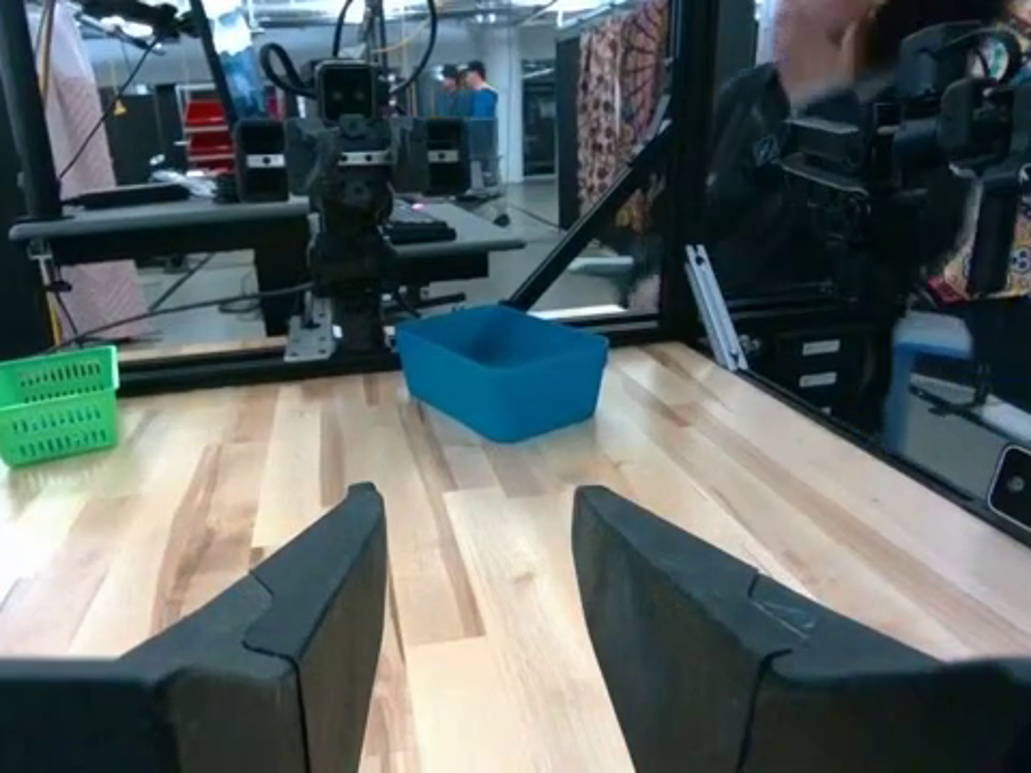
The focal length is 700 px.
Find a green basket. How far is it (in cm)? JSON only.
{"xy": [37, 411], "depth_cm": 57.0}
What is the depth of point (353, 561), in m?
0.079
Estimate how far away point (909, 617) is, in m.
0.347
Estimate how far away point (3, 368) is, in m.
0.676
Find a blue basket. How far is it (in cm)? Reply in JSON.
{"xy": [529, 400], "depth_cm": 55.8}
